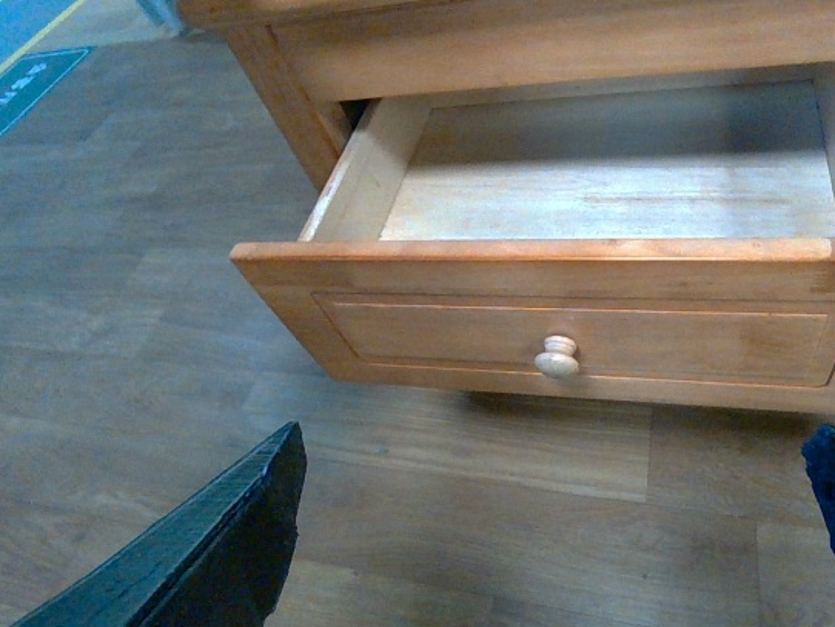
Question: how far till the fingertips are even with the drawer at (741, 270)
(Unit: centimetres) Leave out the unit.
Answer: 17.4

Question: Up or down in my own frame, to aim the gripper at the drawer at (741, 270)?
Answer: down

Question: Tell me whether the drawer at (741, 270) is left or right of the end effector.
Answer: right

